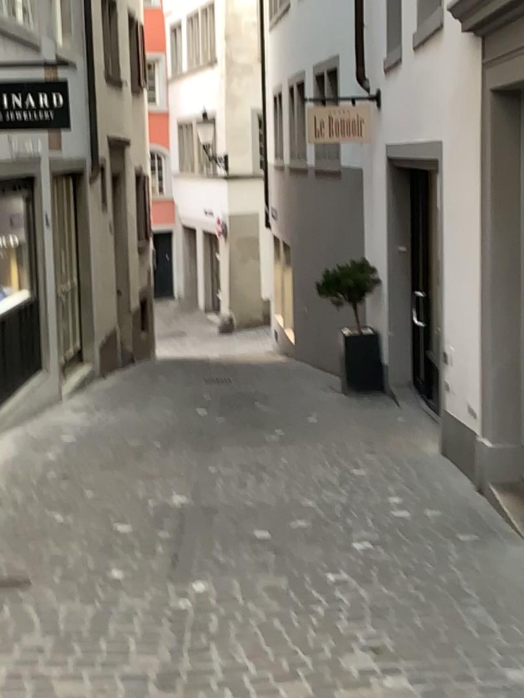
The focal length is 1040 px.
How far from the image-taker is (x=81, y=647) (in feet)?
13.0

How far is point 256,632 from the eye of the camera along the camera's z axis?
4.09m

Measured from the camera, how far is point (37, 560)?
503 centimetres

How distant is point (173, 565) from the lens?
4.97m

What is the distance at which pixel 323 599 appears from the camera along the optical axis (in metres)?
4.45

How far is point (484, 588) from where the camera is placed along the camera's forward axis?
4456 mm
